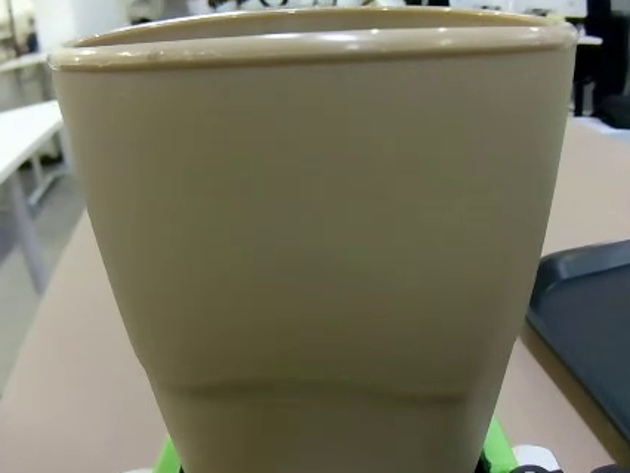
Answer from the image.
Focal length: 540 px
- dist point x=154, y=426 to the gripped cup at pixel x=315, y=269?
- 206 mm
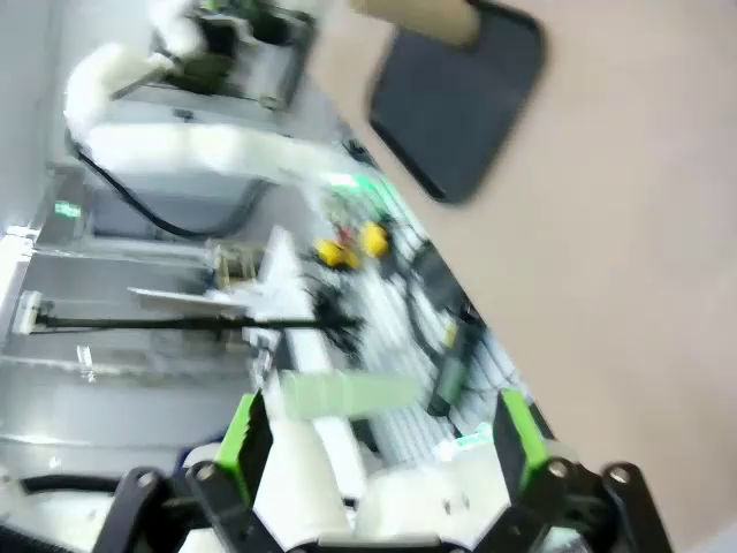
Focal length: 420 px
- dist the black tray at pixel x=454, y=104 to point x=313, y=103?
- 3128 mm
